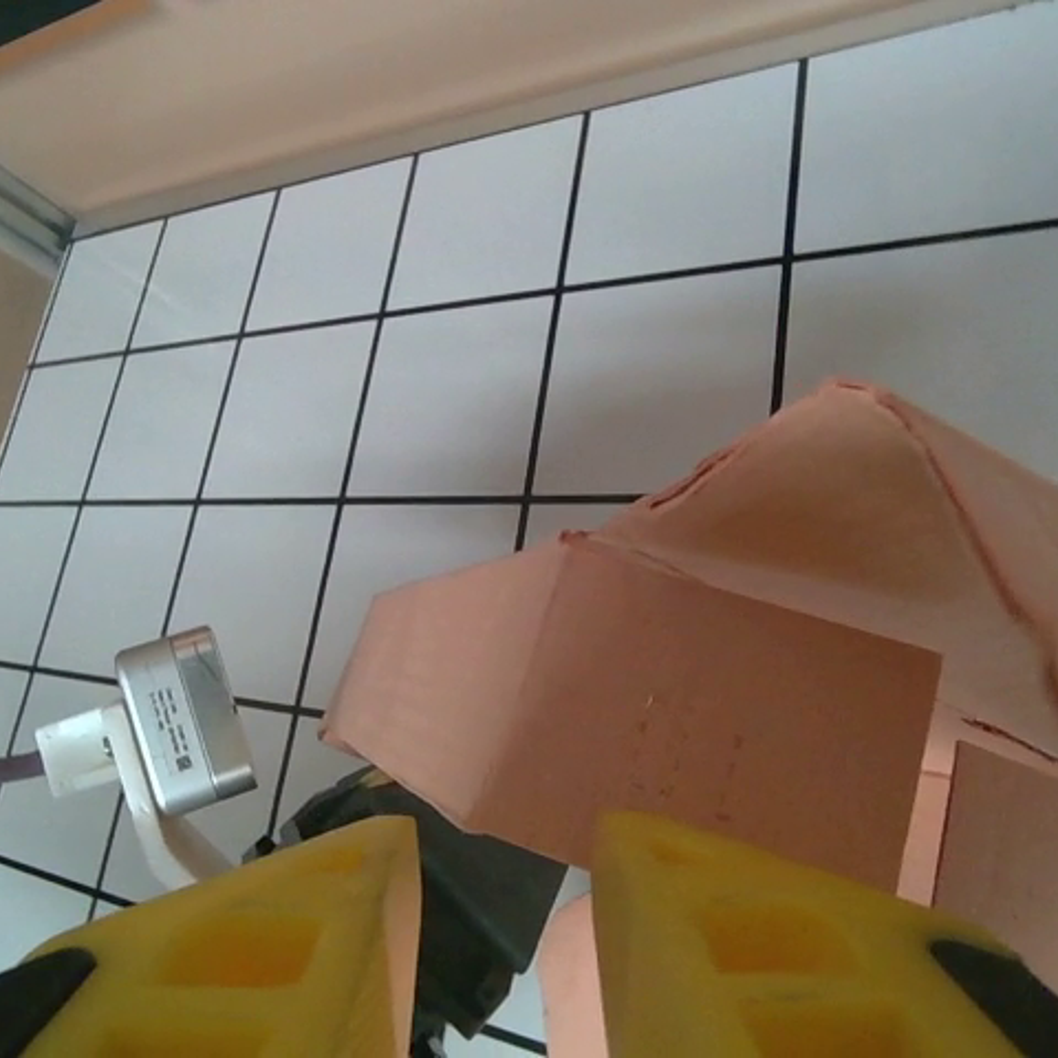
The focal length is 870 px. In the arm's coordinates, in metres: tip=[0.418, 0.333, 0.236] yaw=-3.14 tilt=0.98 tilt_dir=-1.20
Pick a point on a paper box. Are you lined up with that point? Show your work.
Paper box: pixel (660, 706)
Going straight down, the gripper lands at: (839, 897)
Offset right in the picture ≈ 0.012 m, ignoring height (the point only appears left of the landing spot because of the viewpoint)
Offset up in the picture ≈ 0.019 m
Picture right, in the arm's axes = (cos(yaw), sin(yaw)) = (cos(-3.14), sin(-3.14)) = (-1.000, -0.002)
Picture up, in the arm's axes = (-sin(yaw), cos(yaw)) = (0.002, -1.000)
Move = offset right · picture right + offset up · picture up = 0.012 · (-1.000, -0.002) + 0.019 · (0.002, -1.000) = (-0.012, -0.019) m
Target = tip + move = (0.418, 0.333) + (-0.012, -0.019) = (0.406, 0.314) m
Length of the move = √((-0.012)² + (-0.019)²) = 0.022 m
Lined up (within 0.02 m)? 0.022 ≥ 0.02, so no
